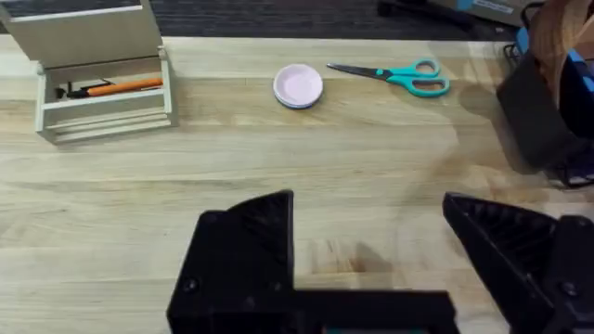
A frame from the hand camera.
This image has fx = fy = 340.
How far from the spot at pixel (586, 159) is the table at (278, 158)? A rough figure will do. Roughly 17 inches.
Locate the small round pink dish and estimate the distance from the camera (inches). (299, 85), 22 inches
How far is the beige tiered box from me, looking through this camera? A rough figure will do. Roughly 21 inches.
